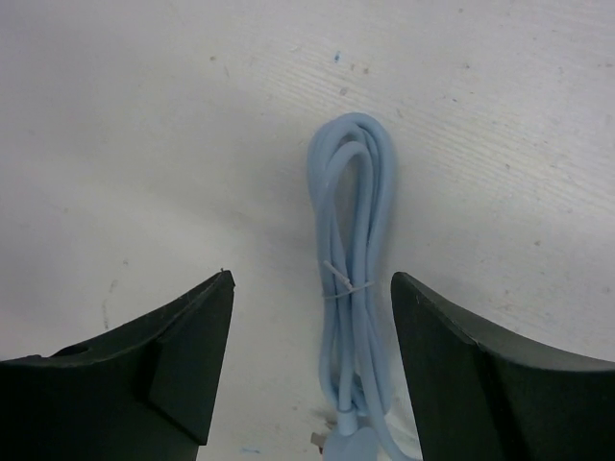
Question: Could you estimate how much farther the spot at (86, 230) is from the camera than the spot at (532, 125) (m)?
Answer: 0.082

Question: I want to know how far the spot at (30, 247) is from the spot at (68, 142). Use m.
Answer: 0.092

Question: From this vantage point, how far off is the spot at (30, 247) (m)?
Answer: 0.290

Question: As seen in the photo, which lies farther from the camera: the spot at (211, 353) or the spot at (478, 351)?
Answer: spot at (211, 353)

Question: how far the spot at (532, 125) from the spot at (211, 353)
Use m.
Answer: 0.187

